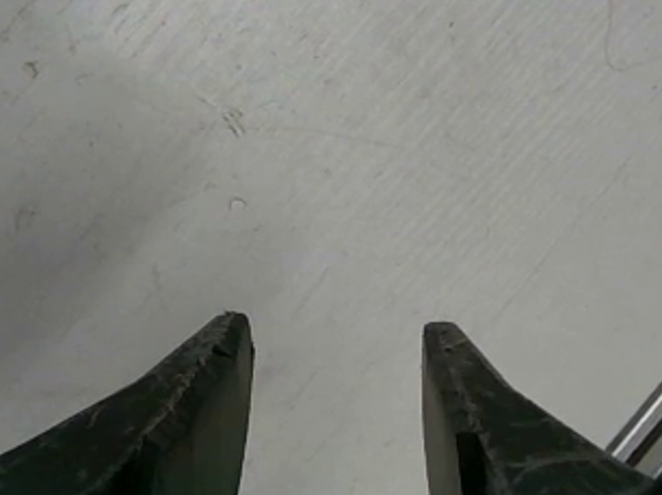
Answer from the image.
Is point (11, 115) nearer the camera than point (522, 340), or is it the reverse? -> point (11, 115)
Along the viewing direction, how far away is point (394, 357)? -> about 24.9 cm
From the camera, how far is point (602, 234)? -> about 26.9 cm
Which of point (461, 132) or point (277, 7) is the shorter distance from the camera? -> point (277, 7)
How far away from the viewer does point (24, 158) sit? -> about 17.8 cm
